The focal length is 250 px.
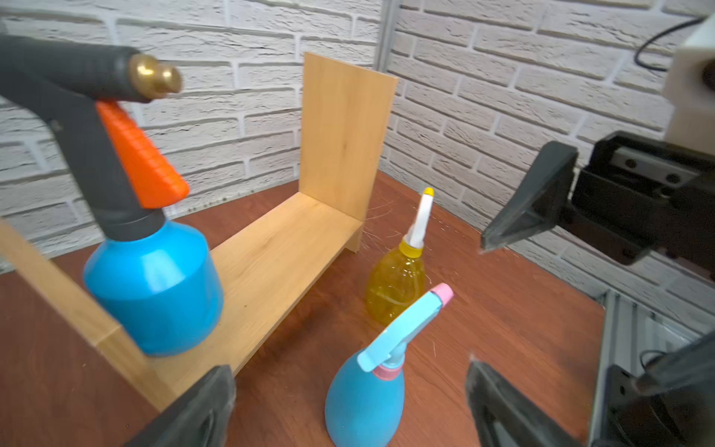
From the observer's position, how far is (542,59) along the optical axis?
0.49 meters

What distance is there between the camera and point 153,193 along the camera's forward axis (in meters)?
0.17

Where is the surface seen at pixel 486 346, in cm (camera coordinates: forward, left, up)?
(40.1, -21.5, -17.4)

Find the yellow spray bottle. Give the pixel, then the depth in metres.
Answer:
[395,286], 0.373 metres

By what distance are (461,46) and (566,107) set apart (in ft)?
0.84

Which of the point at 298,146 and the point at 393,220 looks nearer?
the point at 393,220

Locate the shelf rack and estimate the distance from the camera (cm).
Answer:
(270,255), 37.0 cm

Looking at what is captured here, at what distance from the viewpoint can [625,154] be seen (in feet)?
0.53

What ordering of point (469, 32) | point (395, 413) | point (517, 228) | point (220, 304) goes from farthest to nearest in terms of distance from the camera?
point (469, 32)
point (220, 304)
point (395, 413)
point (517, 228)

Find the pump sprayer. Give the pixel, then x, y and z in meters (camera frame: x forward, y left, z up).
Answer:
[154, 286], at (0.198, 0.156, -0.041)

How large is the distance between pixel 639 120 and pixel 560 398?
46.4 centimetres

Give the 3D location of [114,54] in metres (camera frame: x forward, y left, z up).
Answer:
(0.130, 0.123, 0.085)

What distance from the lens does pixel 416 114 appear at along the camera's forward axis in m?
0.73

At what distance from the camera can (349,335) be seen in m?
0.38

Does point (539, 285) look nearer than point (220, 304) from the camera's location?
No

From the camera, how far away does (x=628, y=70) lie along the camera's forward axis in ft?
1.40

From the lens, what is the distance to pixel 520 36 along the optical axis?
503mm

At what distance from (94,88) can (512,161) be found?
2.310ft

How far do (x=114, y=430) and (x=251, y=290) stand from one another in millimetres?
187

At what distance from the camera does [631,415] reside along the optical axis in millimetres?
337
